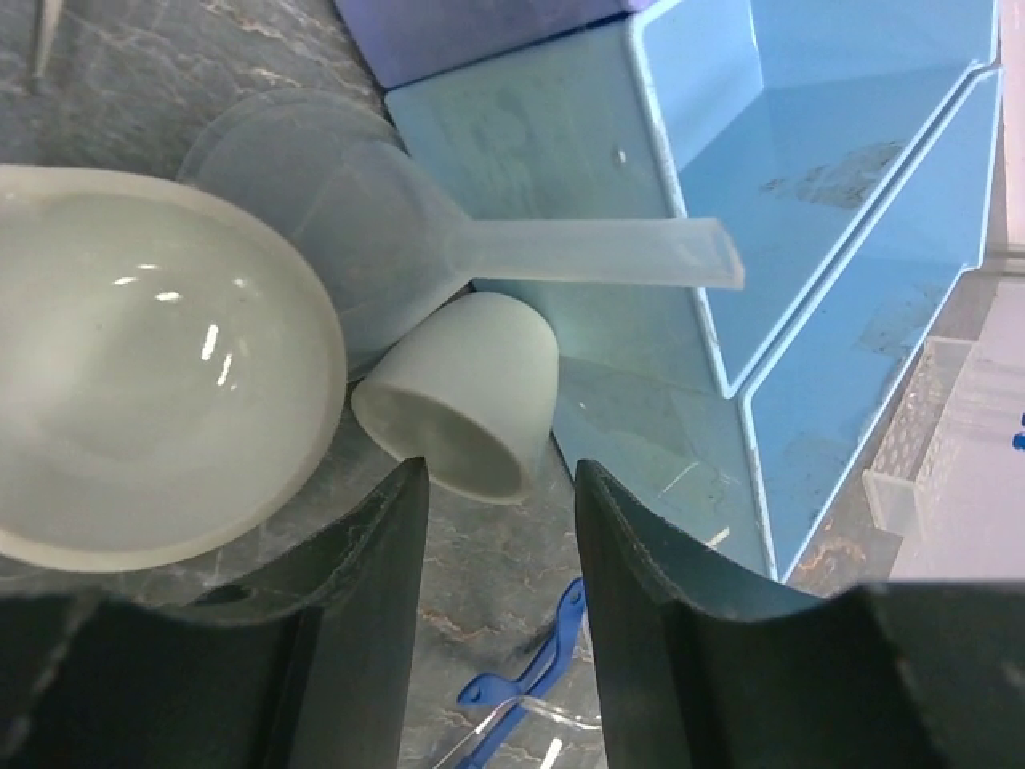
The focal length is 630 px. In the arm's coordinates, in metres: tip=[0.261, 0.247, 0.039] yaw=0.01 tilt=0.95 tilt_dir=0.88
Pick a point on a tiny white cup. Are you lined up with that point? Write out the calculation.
Tiny white cup: pixel (460, 396)
Spot straight below the gripper: (501, 473)
Offset right in the picture ≈ -0.018 m
Offset up in the picture ≈ 0.022 m
Picture right, in the arm's axes = (cos(yaw), sin(yaw)) = (cos(0.01), sin(0.01)) = (1.000, 0.010)
Picture up, in the arm's axes = (-sin(yaw), cos(yaw)) = (-0.010, 1.000)
Move = offset right * picture right + offset up * picture up = -0.018 * (1.000, 0.010) + 0.022 * (-0.010, 1.000) = (-0.018, 0.022) m
New position = tip + move = (0.261, 0.247) + (-0.018, 0.022) = (0.243, 0.269) m
Length of the move = sqrt((-0.018)^2 + 0.022^2) = 0.028 m
Lined up (within 0.02 m)? 0.028 >= 0.02, so no
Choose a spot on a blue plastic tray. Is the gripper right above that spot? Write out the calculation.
Blue plastic tray: pixel (766, 116)
Spot straight below the gripper: (501, 473)
Offset right in the picture ≈ 0.138 m
Offset up in the picture ≈ 0.102 m
Picture right, in the arm's axes = (cos(yaw), sin(yaw)) = (cos(0.01), sin(0.01)) = (1.000, 0.010)
Picture up, in the arm's axes = (-sin(yaw), cos(yaw)) = (-0.010, 1.000)
Move = offset right * picture right + offset up * picture up = 0.138 * (1.000, 0.010) + 0.102 * (-0.010, 1.000) = (0.137, 0.103) m
New position = tip + move = (0.261, 0.247) + (0.137, 0.103) = (0.398, 0.350) m
Length of the move = sqrt(0.137^2 + 0.103^2) = 0.171 m
Lined up (within 0.02 m)? 0.171 >= 0.02, so no
